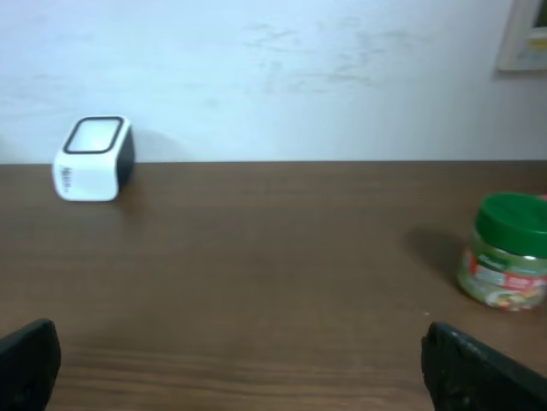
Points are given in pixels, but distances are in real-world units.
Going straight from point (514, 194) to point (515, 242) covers 60 mm.
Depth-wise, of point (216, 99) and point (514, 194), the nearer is point (514, 194).
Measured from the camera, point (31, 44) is 529 mm away.
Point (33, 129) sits 591 mm from the camera.
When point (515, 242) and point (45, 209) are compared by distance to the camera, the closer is point (515, 242).
